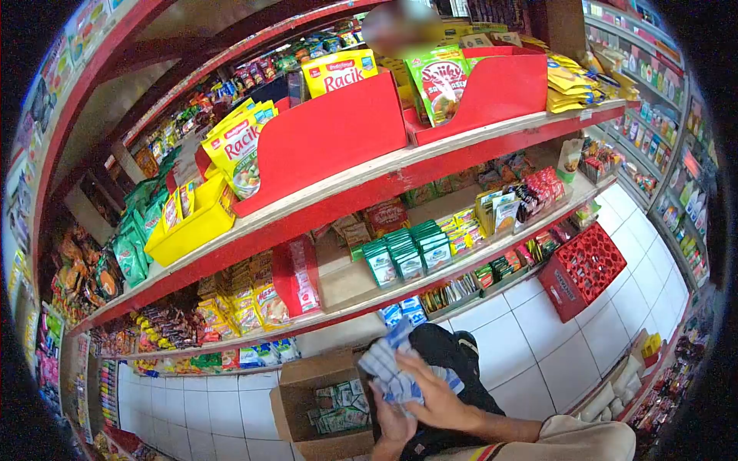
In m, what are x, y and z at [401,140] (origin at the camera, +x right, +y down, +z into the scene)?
(0.058, -0.138, 0.343)

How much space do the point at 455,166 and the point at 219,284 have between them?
2.501 ft

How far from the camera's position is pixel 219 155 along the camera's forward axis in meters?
0.279

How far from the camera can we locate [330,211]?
361mm

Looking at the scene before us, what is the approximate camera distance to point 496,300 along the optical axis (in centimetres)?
93.8

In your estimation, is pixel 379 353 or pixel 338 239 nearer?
pixel 379 353

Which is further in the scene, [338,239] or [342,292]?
[338,239]

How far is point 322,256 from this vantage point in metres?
0.773

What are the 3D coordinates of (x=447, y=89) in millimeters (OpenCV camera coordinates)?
(137, -233, 322)

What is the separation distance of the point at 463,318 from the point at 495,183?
0.609m

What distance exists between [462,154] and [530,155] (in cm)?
67.1

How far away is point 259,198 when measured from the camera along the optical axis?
379 mm

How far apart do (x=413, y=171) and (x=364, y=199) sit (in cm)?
8.7

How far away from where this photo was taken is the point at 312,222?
0.367 meters

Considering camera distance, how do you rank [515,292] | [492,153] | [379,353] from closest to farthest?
[379,353]
[492,153]
[515,292]

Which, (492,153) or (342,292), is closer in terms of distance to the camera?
(492,153)

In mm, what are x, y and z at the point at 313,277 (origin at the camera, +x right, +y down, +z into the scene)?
(-146, 137, 665)

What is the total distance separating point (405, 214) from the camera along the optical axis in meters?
0.752

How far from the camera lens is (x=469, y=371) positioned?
2.447ft

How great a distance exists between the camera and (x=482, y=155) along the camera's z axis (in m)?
0.352

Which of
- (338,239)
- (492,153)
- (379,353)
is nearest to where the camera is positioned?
(379,353)

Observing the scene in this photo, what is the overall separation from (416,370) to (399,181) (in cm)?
28.9

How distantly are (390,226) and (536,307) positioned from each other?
32.91 inches
